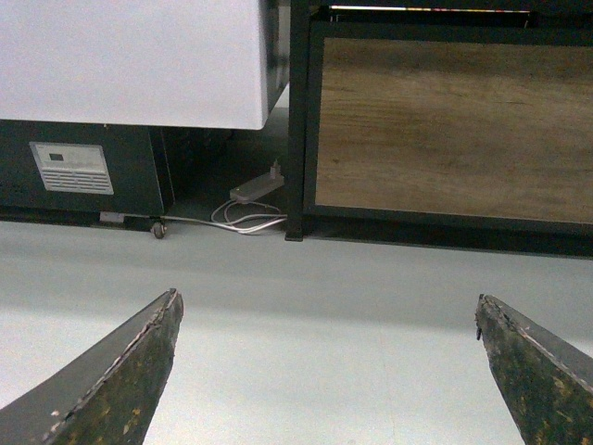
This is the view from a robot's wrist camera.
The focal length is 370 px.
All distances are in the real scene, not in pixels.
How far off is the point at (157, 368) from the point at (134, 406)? 1.0 cm
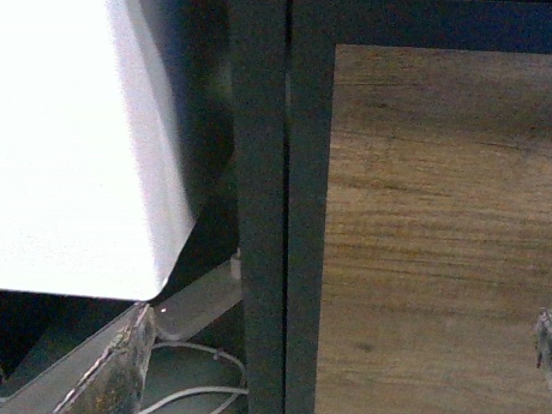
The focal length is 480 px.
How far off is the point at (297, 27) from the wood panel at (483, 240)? 20.9 cm
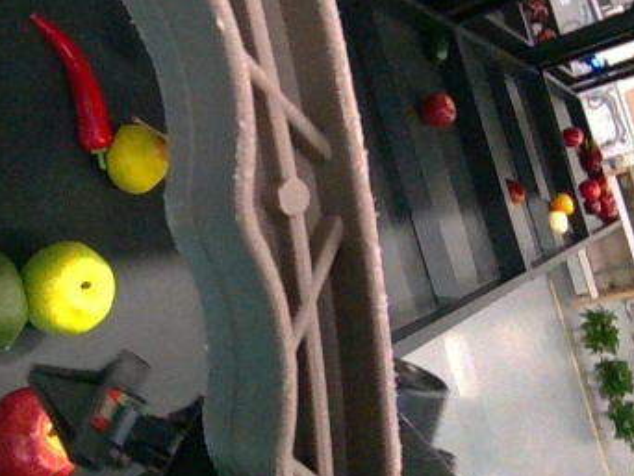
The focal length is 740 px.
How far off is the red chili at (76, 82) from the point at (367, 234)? 67.5 cm
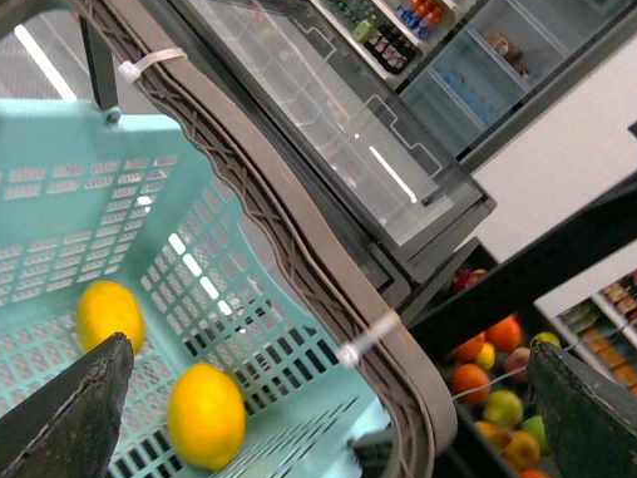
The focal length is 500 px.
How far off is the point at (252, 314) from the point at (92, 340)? 13.5 cm
